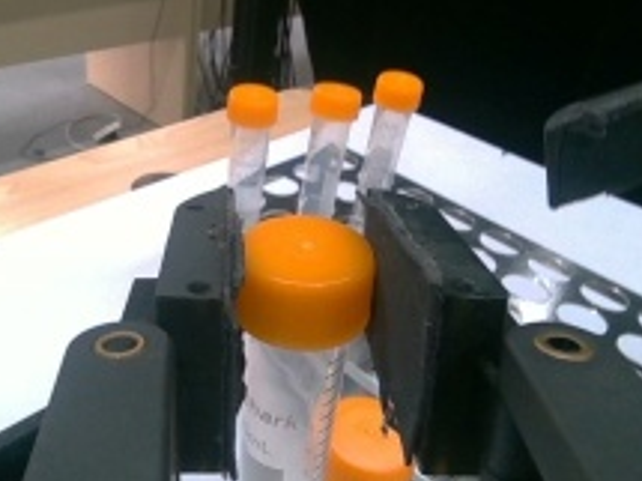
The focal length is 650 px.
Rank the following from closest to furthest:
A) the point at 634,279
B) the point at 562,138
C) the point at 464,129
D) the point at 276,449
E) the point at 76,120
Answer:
1. the point at 276,449
2. the point at 562,138
3. the point at 634,279
4. the point at 464,129
5. the point at 76,120

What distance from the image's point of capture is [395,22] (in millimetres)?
1337

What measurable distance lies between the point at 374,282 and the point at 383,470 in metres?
0.05

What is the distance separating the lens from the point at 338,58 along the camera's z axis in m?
1.48

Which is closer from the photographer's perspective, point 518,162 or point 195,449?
point 195,449

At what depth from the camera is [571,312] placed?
0.865 ft

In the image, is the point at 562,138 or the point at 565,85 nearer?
the point at 562,138

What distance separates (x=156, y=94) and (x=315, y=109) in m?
1.75

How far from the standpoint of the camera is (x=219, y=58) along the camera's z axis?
1.81 m

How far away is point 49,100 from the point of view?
216.6 cm

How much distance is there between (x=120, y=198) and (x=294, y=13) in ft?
4.03

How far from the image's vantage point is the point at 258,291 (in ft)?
0.30

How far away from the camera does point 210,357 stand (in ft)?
0.24

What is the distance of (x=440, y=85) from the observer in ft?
4.29

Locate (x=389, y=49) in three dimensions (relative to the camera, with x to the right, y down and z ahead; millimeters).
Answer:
(136, -395, 1367)

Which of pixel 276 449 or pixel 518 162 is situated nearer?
pixel 276 449

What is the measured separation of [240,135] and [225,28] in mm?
1644

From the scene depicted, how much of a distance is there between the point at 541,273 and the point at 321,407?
206 millimetres

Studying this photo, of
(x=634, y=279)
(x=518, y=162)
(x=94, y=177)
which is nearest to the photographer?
(x=634, y=279)

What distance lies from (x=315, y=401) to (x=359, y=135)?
47.5 centimetres

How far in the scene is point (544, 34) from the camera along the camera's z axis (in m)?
1.13

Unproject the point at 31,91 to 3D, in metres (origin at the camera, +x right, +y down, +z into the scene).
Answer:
(-1.041, -0.538, 2.209)

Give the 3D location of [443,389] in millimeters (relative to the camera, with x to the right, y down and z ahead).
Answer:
(14, 18, 81)
